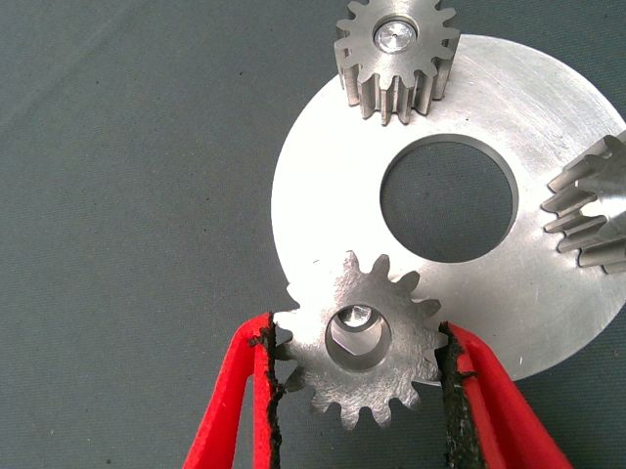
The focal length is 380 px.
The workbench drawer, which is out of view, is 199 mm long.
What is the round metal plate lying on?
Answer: A dark grey surface
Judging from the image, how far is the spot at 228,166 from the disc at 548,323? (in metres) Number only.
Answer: 0.136
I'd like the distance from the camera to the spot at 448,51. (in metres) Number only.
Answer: 0.123
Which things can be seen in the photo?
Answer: There are three silver gears, a round metal plate with a hole in it, red and black gripper fingers, and a dark surface.
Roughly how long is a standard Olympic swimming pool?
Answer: 50 metres
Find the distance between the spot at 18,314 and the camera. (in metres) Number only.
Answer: 0.168
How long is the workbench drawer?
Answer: The workbench drawer is 199 mm long.
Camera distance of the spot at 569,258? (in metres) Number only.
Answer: 0.131
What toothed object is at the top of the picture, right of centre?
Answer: Gear
